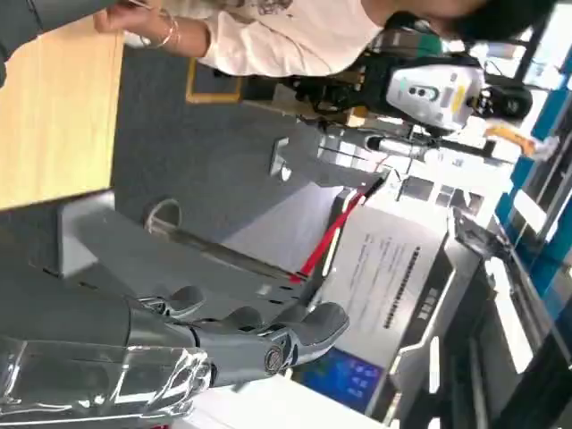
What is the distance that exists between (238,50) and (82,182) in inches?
15.89

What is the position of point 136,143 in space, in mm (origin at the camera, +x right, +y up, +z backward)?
(-715, 340, -1788)

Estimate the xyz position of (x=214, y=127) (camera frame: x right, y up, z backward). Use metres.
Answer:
(-0.452, 0.552, -2.420)

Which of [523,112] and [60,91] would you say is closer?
[60,91]

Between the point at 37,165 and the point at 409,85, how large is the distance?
5.694 ft

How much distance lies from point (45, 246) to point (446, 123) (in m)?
1.852

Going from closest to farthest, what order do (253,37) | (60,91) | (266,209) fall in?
(60,91), (253,37), (266,209)

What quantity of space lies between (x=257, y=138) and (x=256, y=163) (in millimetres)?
234

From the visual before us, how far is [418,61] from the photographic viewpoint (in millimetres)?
1822

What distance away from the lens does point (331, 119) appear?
2.265 meters

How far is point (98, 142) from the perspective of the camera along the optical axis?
56.7 centimetres

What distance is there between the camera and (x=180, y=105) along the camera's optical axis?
6.611 ft

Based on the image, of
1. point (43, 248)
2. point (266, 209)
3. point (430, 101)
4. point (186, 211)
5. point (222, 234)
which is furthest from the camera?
point (266, 209)

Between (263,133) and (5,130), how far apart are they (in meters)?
2.837

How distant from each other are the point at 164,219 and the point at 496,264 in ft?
13.246

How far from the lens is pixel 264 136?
10.574ft

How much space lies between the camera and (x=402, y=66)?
1851 mm

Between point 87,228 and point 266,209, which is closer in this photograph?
point 87,228

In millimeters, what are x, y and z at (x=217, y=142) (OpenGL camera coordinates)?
(-452, 473, -2515)

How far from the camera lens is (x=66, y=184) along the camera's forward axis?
0.535m

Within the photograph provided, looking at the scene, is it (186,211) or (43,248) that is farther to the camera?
(186,211)

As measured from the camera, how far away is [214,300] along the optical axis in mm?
1339

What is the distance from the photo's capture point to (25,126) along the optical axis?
1.468 feet
